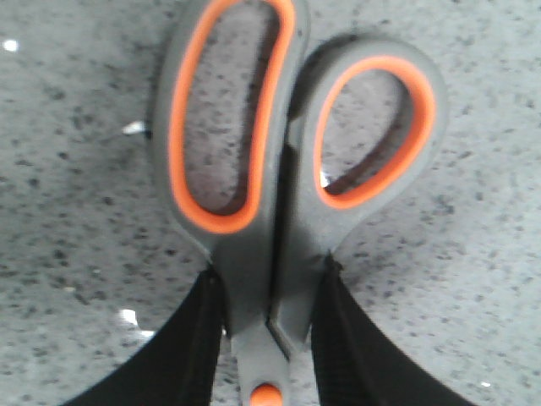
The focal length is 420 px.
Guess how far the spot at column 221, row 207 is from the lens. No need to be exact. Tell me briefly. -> Along the camera's viewing axis, the spot at column 221, row 207 is 5 inches out.
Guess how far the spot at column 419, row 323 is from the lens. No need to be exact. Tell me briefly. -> Along the camera's viewing axis, the spot at column 419, row 323 is 5 inches out.
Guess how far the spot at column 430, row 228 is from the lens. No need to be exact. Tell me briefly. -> Along the camera's viewing axis, the spot at column 430, row 228 is 5 inches out.
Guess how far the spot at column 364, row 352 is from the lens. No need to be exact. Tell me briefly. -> Along the camera's viewing axis, the spot at column 364, row 352 is 3 inches out.
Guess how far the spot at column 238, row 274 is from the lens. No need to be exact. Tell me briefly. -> Along the camera's viewing axis, the spot at column 238, row 274 is 4 inches out.
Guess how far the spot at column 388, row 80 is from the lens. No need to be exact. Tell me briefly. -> Along the camera's viewing axis, the spot at column 388, row 80 is 5 inches out.
